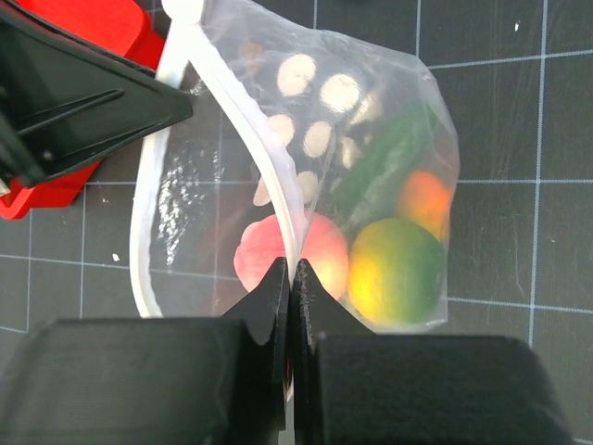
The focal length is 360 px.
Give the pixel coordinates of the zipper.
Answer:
(262, 139)

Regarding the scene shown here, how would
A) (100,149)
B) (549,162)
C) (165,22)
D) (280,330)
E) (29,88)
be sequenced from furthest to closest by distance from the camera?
(165,22), (549,162), (100,149), (29,88), (280,330)

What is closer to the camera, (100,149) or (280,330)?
(280,330)

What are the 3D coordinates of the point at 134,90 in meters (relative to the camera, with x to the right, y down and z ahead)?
(-0.079, -0.064, 0.174)

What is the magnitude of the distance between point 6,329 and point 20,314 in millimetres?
40

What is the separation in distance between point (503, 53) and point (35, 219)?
0.61 meters

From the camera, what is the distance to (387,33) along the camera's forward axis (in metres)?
0.35

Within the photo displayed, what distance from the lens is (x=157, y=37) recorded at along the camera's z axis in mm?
390

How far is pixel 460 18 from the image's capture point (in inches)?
13.09

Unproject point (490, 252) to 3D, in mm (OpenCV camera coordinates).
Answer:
(173, 27, 323)

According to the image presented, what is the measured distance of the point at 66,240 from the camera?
495 millimetres

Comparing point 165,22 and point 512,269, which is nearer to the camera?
point 512,269

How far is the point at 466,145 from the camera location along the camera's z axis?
1.083 ft

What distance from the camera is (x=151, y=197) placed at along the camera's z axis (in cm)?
19.8

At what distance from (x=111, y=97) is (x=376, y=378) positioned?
18.3 centimetres

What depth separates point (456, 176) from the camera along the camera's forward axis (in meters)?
0.33

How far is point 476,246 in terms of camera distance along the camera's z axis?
1.072 feet

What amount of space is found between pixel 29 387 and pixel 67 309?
22.07 inches
